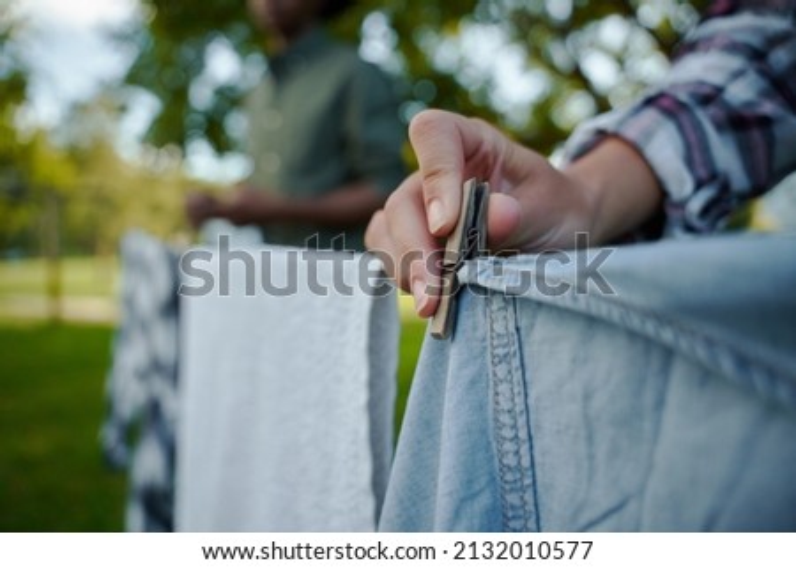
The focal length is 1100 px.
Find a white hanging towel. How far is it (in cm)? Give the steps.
Pixel: (285, 391)
Edges: (278, 529), (289, 250)
Size in the image = sqrt((289 - 278)**2 + (529 - 250)**2) = 279 px
Real size ~ 32.0 cm
Depth = focal length * real size / size in the image = 1100 * 32.0 / 279 = 126.2 cm
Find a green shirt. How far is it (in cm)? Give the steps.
Pixel: (322, 131)
Edges: (317, 245), (328, 36)
Size in the image = sqrt((328 - 317)**2 + (245 - 36)**2) = 209 px
Real size ~ 42.2 cm
Depth = focal length * real size / size in the image = 1100 * 42.2 / 209 = 222.1 cm
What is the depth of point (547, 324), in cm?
82.1
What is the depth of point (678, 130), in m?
1.217
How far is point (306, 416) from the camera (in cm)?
120.6
